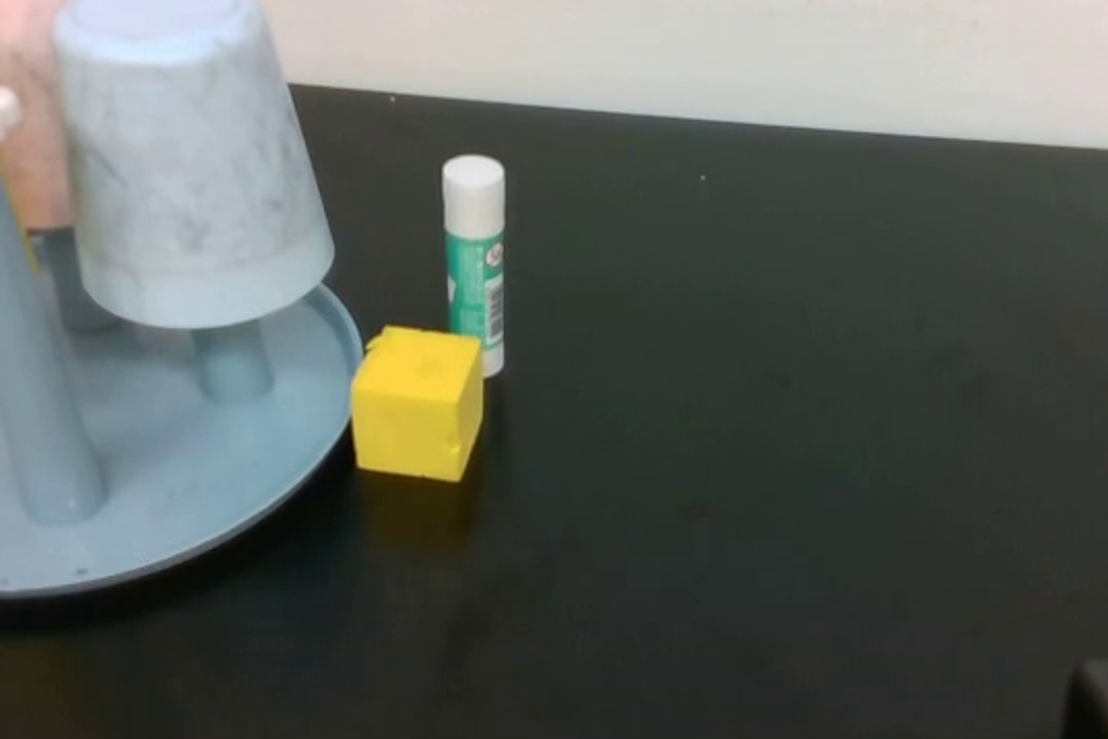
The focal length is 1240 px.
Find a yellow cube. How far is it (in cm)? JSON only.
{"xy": [419, 378], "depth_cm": 34.3}
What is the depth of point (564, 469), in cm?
36.0
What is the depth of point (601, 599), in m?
0.325
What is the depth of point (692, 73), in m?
0.517
